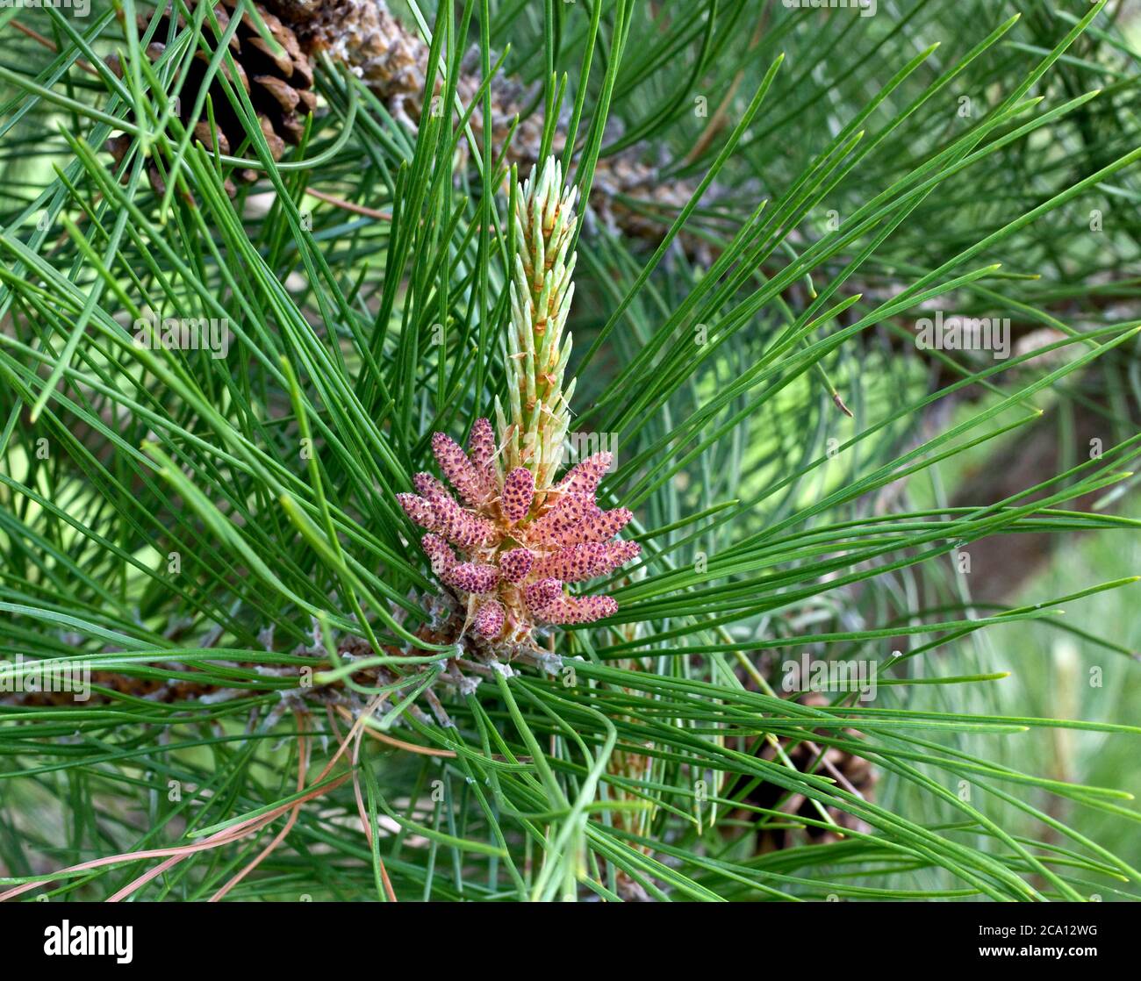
Which is at a greater distance from the camera, the brown pine cone at column 802, row 805 or the spot at pixel column 525, row 609?
[a] the spot at pixel column 525, row 609
[b] the brown pine cone at column 802, row 805
[b]
Which is at a greater distance from the camera, the spot at pixel column 341, row 33 or the spot at pixel column 605, row 530?
[a] the spot at pixel column 341, row 33
[b] the spot at pixel column 605, row 530
[a]
Quick check: how far is the brown pine cone at column 802, row 805 from the spot at pixel column 341, row 33?
[a] 0.274 m
[b] 0.444 m
[a]
Depth to the spot at pixel column 435, row 301, please.
[a] 0.177 m
[b] 0.358 m
[b]
I'd like to know the distance between the spot at pixel column 435, row 301 and the spot at pixel column 525, row 609.
[a] 0.017 m
[b] 0.036 m
[c] 0.076 m
[d] 0.008 m
[c]
